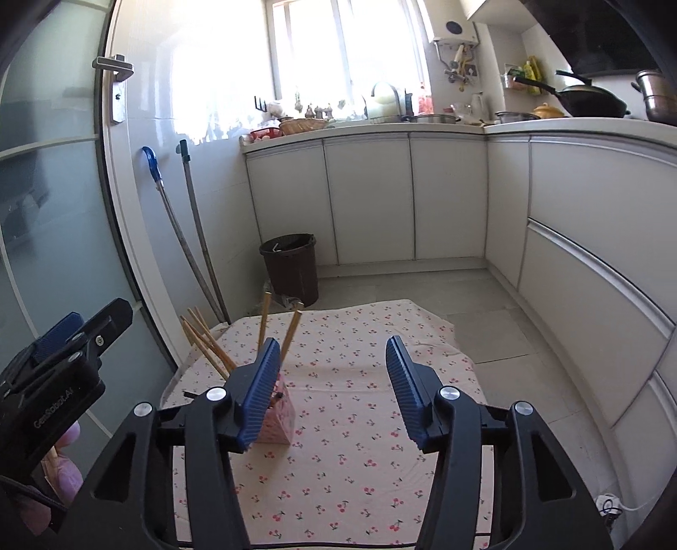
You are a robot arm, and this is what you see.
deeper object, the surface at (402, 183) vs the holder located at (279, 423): surface at (402, 183)
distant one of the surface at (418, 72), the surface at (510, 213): surface at (418, 72)
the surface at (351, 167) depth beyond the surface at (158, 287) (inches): 25.4
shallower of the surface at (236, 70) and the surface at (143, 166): surface at (143, 166)
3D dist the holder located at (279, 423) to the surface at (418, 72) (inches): 79.8
